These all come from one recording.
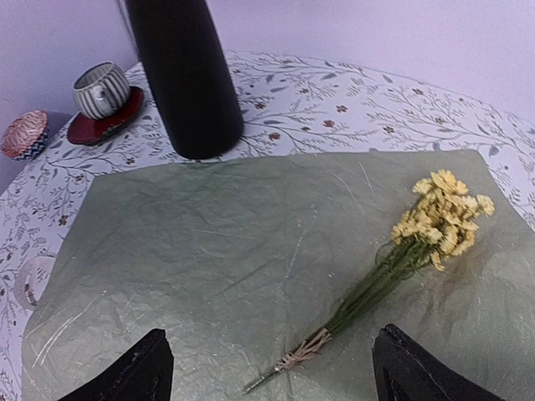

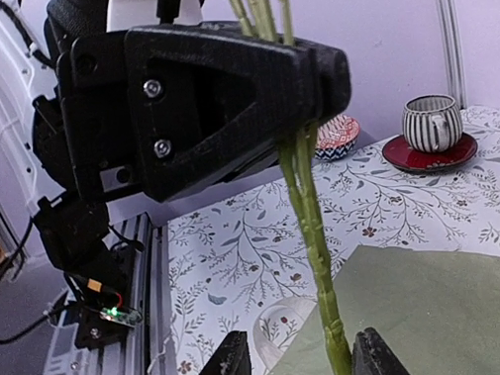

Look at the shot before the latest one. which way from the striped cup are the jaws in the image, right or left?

right

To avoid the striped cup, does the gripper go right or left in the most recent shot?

left

